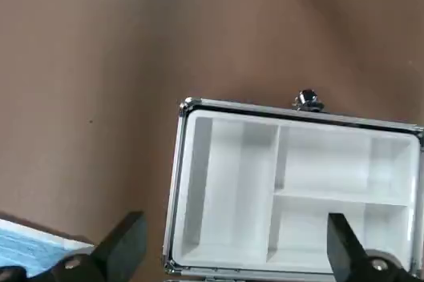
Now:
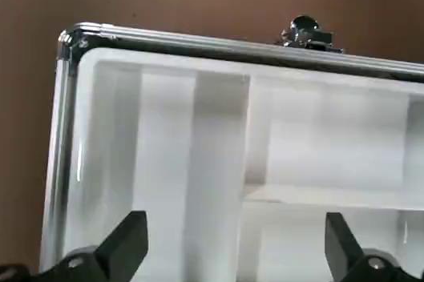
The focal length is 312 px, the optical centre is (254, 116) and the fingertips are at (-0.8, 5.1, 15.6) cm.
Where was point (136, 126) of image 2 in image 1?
[209, 149]
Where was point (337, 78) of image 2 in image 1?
[327, 126]
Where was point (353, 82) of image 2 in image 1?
[336, 129]
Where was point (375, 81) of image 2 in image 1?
[349, 128]
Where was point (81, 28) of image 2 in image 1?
[191, 100]
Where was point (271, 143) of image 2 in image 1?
[287, 162]
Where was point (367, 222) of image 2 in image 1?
[346, 210]
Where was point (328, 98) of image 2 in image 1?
[322, 138]
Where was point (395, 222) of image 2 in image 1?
[364, 211]
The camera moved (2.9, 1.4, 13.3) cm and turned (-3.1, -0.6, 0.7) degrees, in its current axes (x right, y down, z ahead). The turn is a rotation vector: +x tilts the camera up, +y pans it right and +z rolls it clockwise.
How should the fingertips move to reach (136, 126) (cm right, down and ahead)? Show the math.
Same point in image 1: (209, 149)
Lens distortion: small
Corrected for the turn = (209, 149) rotated by (3.1, 0.6, -0.7) degrees = (213, 132)
Shift in x = 213 - 136 = 77 px
Pixels from centre = 213 - 254 = -41 px
Depth = (focal length * move right - pixels from centre * move ahead) / shift = (312 * 2.9 - (-41) * 13.3) / 77 = (904.8 - (-545.3)) / 77 = 1450.1 / 77 = 18.8 cm
Right of the camera = (x - centre x) * depth / focal length = (136 - 254) * 18.8 / 312 = -7.1 cm
Down from the camera = (y - centre y) * depth / focal length = (126 - 116) * 18.8 / 312 = 0.6 cm
From the fingertips = (right, down, depth) - fingertips = (-7.1, 0.6, 18.8) - (-0.8, 5.1, 15.6) = (-6.3, -4.5, 3.2) cm
Is that point where the fingertips would close? no
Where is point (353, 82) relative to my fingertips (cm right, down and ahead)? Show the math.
Same point in image 1: (336, 129)
Lens distortion: small
Corrected for the turn = (336, 129) rotated by (3.1, 0.6, -0.7) degrees = (339, 111)
Shift in y = 111 - 82 = 29 px
Pixels from centre = 111 - 116 = -5 px
Depth = (focal length * move down - pixels from centre * move ahead) / shift = (312 * 1.4 - (-5) * 13.3) / 29 = (436.8 - (-66.5)) / 29 = 503.3 / 29 = 17.4 cm
Right of the camera = (x - centre x) * depth / focal length = (353 - 254) * 17.4 / 312 = 5.5 cm
Down from the camera = (y - centre y) * depth / focal length = (82 - 116) * 17.4 / 312 = -1.9 cm
From the fingertips = (right, down, depth) - fingertips = (5.5, -1.9, 17.4) - (-0.8, 5.1, 15.6) = (6.3, -7.0, 1.8) cm
Is that point where the fingertips would close? no
